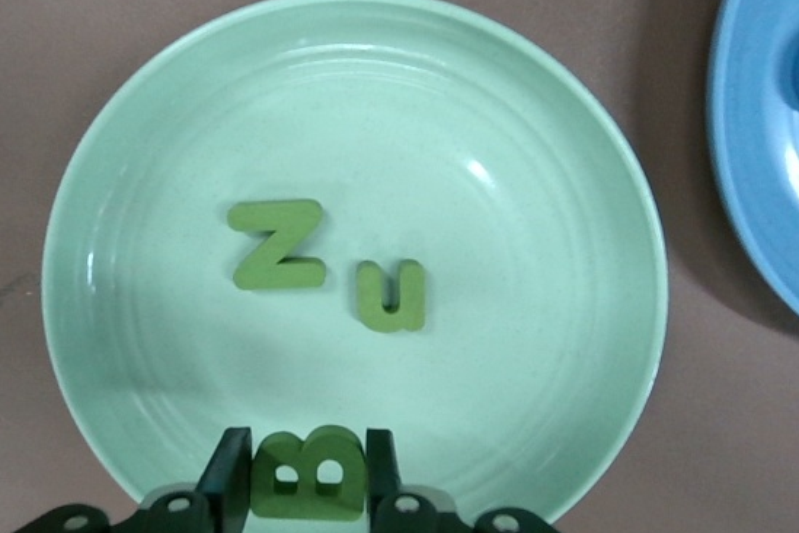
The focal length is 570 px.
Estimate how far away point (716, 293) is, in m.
0.198
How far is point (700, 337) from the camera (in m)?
0.202
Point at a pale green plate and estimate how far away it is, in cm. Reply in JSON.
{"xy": [527, 204], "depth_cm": 18.8}
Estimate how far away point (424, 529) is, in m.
0.109
